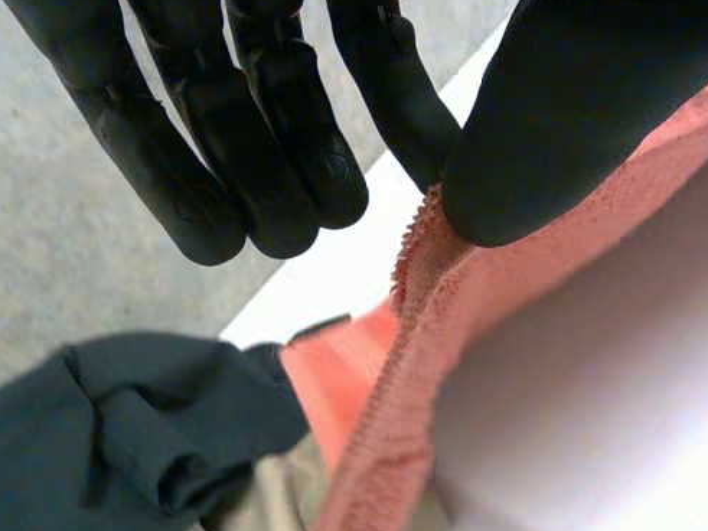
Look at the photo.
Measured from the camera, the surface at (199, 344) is 419mm away.
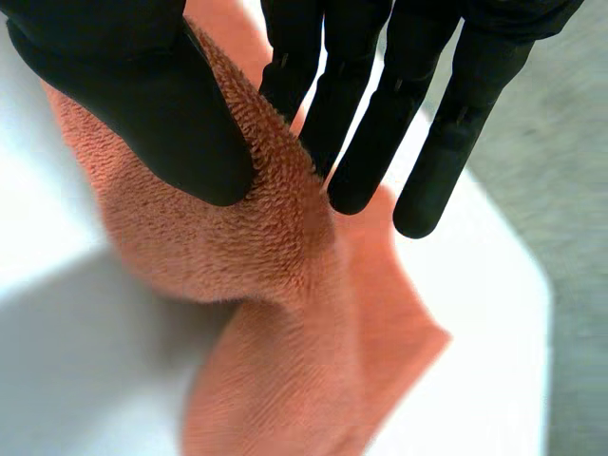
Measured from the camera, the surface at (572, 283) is 611mm away.
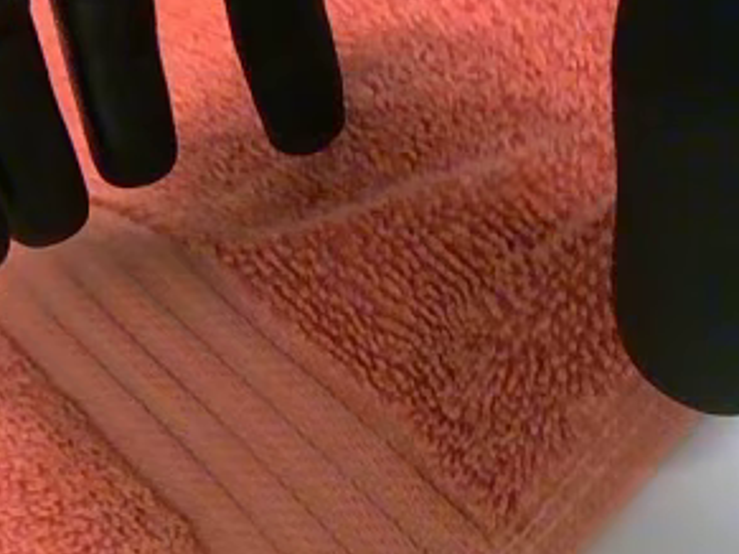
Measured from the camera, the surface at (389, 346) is 158mm away.
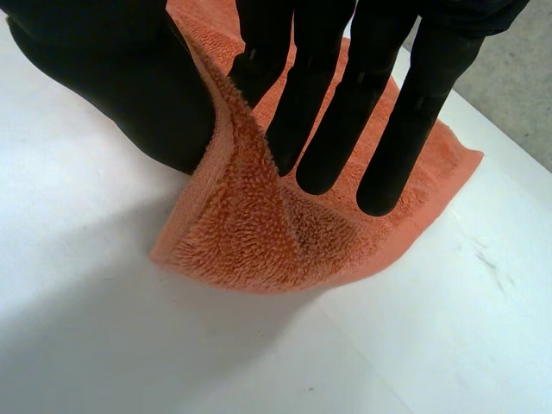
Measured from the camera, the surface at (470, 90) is 552mm away.
